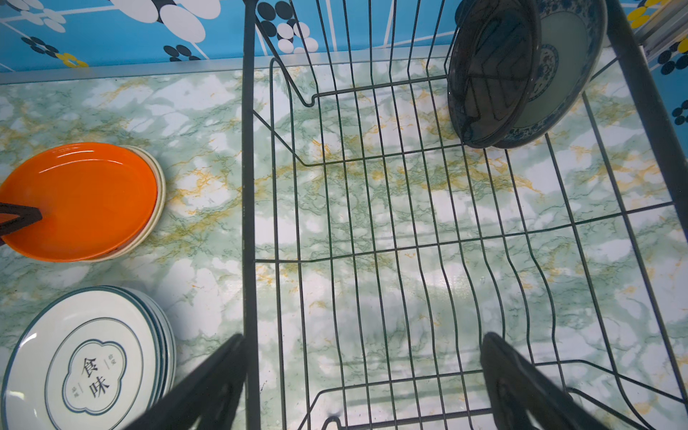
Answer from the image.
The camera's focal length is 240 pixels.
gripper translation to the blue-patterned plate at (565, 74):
Right: 19.8cm, up: 9.5cm, forward: 20.2cm
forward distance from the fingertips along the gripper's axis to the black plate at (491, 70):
24.9cm
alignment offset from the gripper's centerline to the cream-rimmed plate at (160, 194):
Left: 27.4cm, down: 4.0cm
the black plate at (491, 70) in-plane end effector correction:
Right: 14.9cm, up: 9.9cm
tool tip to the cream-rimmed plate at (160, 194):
36.6cm
